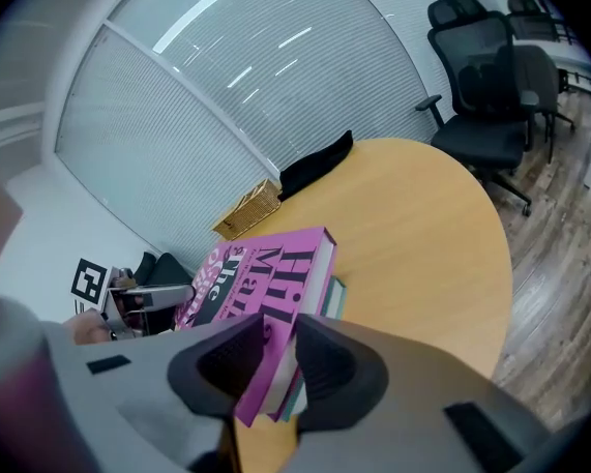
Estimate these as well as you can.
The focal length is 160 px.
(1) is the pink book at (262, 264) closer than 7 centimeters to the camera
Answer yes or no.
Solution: No.
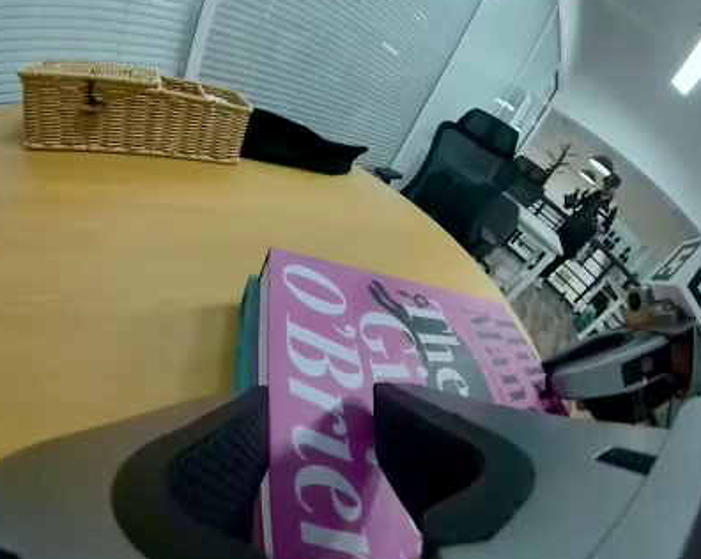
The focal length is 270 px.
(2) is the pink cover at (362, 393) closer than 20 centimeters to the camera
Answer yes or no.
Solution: Yes.
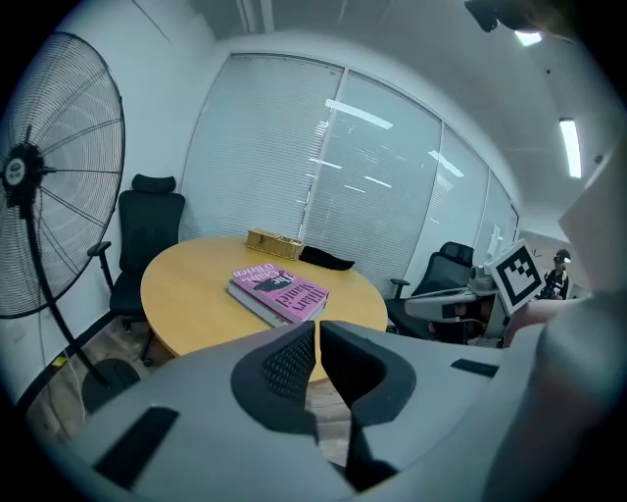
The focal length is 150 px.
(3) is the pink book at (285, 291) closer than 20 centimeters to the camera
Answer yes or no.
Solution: No.
